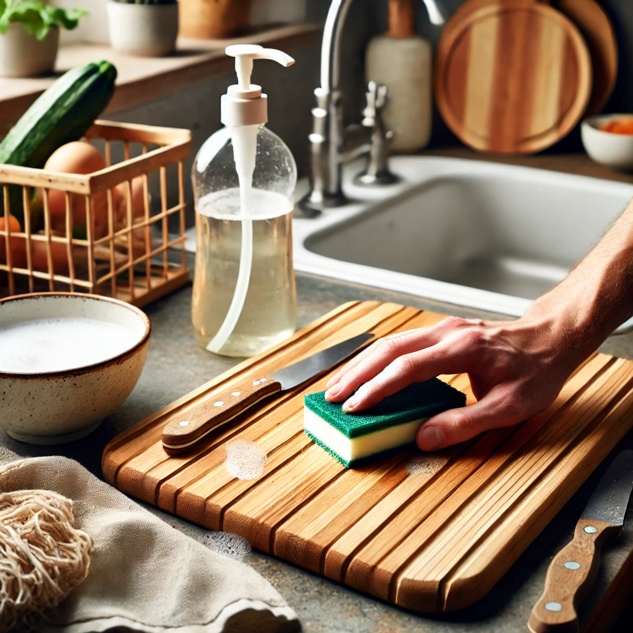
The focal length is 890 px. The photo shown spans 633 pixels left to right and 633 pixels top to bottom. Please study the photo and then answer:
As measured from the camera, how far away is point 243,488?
746 millimetres

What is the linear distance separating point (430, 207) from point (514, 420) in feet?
3.18

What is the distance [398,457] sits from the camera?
2.58 feet

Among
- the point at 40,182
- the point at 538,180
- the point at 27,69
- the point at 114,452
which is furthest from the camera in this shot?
the point at 538,180

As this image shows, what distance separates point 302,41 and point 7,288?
907 mm

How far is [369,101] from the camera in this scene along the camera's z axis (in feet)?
5.39

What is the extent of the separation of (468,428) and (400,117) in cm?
117

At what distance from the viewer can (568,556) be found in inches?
26.2

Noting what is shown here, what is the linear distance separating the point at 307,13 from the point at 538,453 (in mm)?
1304

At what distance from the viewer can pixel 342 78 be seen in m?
1.89

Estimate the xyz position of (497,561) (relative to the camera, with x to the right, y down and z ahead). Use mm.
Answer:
(133, 180, 659)

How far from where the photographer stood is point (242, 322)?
100 centimetres

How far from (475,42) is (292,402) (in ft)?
3.84

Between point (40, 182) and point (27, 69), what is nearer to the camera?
point (40, 182)

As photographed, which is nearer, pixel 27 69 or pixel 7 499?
pixel 7 499

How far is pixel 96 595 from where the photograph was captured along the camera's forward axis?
621mm

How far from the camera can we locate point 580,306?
0.89m

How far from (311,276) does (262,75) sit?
0.59m

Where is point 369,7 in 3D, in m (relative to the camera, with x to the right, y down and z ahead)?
(0.11, -0.66, 1.92)

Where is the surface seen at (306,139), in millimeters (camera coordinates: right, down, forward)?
(-20, -369, 1863)

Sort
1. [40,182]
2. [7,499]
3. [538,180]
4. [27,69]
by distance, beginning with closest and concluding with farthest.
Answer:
[7,499] < [40,182] < [27,69] < [538,180]

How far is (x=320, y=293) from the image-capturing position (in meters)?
1.20

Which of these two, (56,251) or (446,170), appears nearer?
(56,251)
